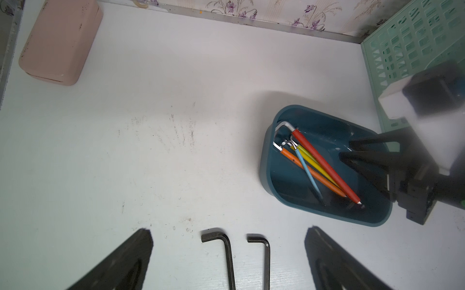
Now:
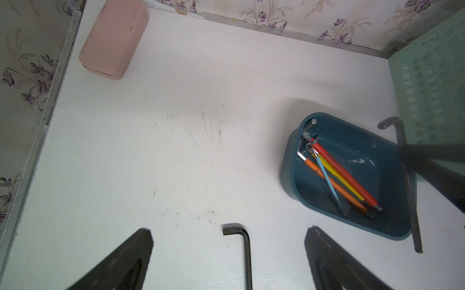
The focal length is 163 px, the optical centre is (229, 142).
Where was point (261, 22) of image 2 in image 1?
[230, 13]
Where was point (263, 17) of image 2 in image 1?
[231, 6]
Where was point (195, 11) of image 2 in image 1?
[156, 3]
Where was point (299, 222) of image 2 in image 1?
[281, 219]
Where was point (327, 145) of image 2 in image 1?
[305, 136]
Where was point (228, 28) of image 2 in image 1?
[194, 20]
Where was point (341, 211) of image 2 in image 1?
[321, 201]
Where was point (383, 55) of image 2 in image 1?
[356, 40]
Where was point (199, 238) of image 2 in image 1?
[176, 249]
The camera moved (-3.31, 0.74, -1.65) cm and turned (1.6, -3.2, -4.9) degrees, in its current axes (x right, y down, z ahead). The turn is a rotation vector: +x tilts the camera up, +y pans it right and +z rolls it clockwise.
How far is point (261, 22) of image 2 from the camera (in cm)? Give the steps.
In image 1: (230, 13)
Lens distortion: small, but non-square pixels can throw off triangulation
Depth by eye ≈ 42.9 cm
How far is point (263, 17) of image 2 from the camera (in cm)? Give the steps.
In image 1: (231, 6)
Lens distortion: small, but non-square pixels can throw off triangulation
Depth by eye ≈ 41.6 cm
